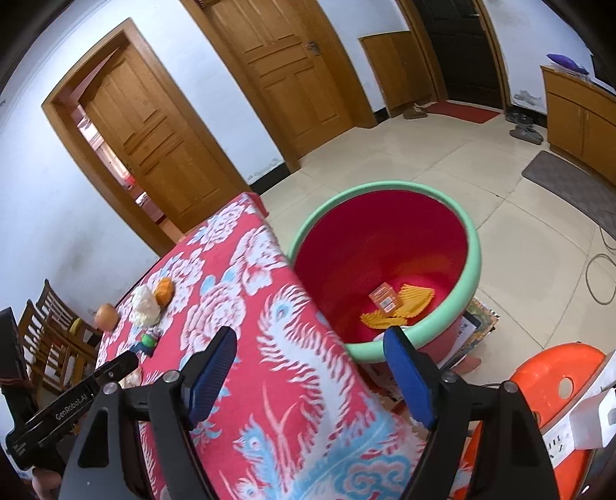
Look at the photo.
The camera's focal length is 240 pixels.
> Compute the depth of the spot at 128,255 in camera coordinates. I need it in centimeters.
160.5 cm
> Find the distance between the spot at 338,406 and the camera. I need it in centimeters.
14.5 cm
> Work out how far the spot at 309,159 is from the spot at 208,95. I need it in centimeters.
103.4 cm
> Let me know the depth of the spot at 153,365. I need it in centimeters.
26.3 cm
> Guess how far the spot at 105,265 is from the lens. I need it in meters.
1.524 m
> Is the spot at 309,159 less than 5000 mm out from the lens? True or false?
True
